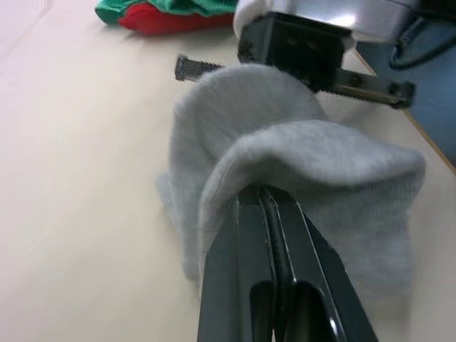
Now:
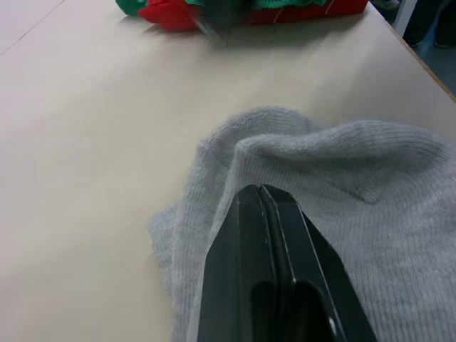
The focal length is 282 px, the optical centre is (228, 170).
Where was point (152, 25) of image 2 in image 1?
[131, 32]
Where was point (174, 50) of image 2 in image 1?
[153, 52]
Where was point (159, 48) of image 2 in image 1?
[140, 51]
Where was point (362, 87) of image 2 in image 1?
hidden
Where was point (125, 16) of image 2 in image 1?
[104, 25]
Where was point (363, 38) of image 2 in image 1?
hidden
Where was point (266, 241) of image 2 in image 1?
on the gripper
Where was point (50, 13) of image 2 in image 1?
[31, 25]
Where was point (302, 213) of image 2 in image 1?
on the gripper
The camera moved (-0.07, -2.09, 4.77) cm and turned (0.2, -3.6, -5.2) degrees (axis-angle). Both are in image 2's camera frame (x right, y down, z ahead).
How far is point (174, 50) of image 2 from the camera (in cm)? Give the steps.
Match in image 1: (153, 52)
Lens distortion: small
Without the rotation = (153, 52) rotated by (-0.2, 3.6, 5.2) degrees = (182, 49)
Disparity in x = 182 - 174 = 8 px, too small to triangulate
Depth ≈ 24.3 cm
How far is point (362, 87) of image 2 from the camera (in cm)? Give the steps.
Match in image 1: hidden, so can't triangulate
Depth ≈ 18.1 cm
